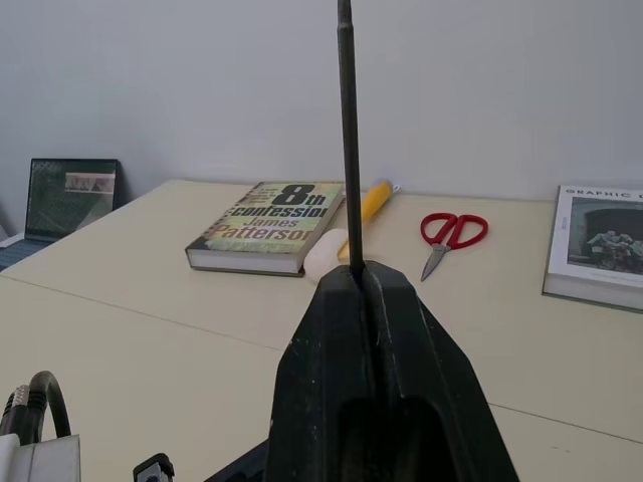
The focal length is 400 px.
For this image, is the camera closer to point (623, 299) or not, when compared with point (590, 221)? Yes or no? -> Yes.
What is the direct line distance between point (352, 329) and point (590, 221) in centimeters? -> 52.0 cm.
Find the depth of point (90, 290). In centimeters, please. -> 53.0 cm.
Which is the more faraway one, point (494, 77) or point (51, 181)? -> Point (51, 181).
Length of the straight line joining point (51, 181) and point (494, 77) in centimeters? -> 106.6 cm.
